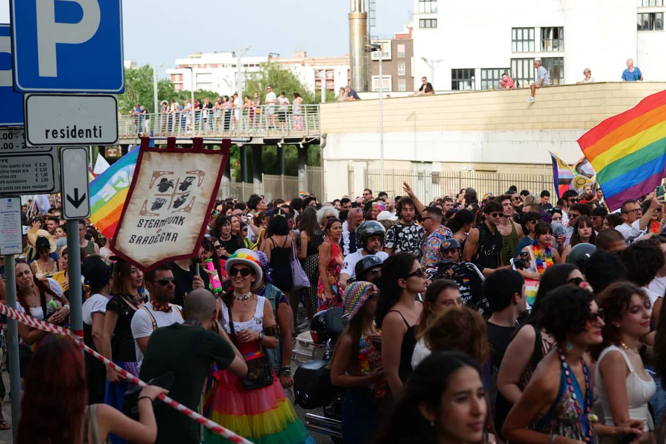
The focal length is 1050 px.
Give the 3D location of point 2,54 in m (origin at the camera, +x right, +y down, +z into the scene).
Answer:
(-2.23, -1.13, 7.19)

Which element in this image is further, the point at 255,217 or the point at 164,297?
the point at 255,217

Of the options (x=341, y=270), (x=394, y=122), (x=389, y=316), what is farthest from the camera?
(x=394, y=122)

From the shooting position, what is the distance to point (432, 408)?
3326 mm

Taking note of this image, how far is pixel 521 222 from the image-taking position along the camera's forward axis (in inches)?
471

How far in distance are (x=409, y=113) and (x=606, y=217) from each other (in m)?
34.2

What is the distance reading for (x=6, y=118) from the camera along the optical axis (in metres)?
7.19

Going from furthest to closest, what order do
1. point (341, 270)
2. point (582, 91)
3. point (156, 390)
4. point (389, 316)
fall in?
point (582, 91), point (341, 270), point (389, 316), point (156, 390)

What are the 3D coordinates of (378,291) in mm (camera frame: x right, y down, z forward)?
(269, 412, 6237)

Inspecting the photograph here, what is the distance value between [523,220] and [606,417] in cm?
676

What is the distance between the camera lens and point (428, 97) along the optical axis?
4459 cm

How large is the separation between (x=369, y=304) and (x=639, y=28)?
58831 mm

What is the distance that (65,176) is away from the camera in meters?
5.76

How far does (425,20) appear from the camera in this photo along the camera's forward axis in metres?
65.2

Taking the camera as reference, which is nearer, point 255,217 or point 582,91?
point 255,217

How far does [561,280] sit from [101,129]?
2.70 m

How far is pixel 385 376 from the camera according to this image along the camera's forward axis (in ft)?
19.7

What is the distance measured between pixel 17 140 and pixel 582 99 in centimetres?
3008

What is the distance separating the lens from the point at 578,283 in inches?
229

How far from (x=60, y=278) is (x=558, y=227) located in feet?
18.6

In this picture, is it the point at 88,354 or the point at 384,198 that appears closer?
the point at 88,354

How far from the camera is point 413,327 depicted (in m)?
5.96

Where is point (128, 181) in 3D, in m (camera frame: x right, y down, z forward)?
(-2.45, -0.48, 12.67)
